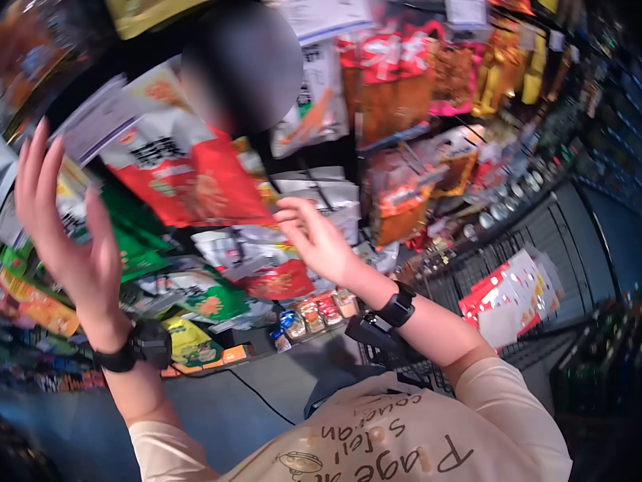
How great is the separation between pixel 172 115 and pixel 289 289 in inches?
19.15

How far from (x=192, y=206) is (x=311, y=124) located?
22.2 cm

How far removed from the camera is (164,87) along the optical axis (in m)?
0.137

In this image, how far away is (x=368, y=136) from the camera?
38.0cm

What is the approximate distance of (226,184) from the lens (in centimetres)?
25.6

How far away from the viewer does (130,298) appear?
488 mm

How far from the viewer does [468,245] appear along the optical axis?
1145 mm

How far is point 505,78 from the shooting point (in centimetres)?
34.3

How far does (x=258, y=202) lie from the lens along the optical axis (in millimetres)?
301

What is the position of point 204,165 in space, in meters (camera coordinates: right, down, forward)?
(-0.120, -0.078, 0.226)

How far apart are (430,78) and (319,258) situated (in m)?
0.358

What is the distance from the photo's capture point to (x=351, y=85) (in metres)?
0.353

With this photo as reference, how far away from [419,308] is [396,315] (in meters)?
0.031

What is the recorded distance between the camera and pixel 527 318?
21.35 inches

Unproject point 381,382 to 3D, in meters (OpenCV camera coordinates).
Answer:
(0.123, 0.284, 0.425)

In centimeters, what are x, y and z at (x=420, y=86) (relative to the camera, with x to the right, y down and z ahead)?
(17.2, -25.6, 33.2)

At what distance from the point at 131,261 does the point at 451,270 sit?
129.3 cm
